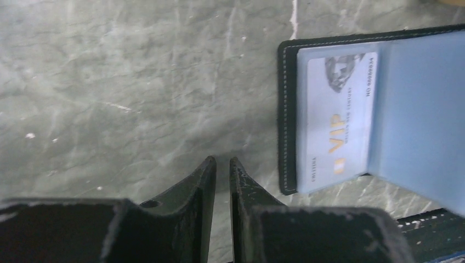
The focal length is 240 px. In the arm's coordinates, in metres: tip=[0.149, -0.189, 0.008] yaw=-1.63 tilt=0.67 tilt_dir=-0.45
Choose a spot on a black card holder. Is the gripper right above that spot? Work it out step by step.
Black card holder: at (289, 46)
Where the gripper would land: (220, 158)
Error right in the picture ≈ 0.040 m
Error up in the picture ≈ 0.068 m
Picture right, in the arm's axes = (cos(yaw), sin(yaw)) = (cos(-1.63), sin(-1.63)) = (-0.059, -0.998)
Picture up, in the arm's axes = (-sin(yaw), cos(yaw)) = (0.998, -0.059)
Move = error right · picture right + error up · picture up = 0.040 · (-0.059, -0.998) + 0.068 · (0.998, -0.059) = (0.066, -0.044) m
Target = tip + move = (0.149, -0.189) + (0.066, -0.044) = (0.215, -0.233) m
Distance to move = √(0.066² + (-0.044)²) = 0.079 m
Lined up (within 0.02 m)? 0.079 ≥ 0.02, so no
